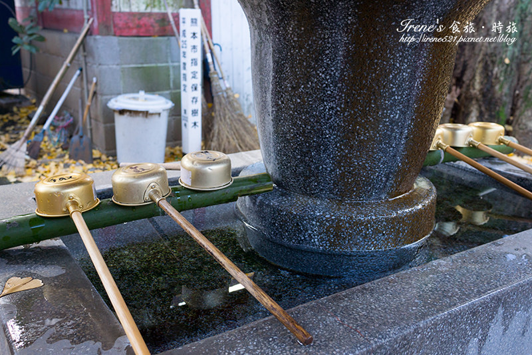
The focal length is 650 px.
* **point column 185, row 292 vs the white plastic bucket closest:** point column 185, row 292
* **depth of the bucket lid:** 405cm
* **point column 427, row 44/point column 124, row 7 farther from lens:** point column 124, row 7
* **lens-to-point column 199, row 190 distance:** 200cm
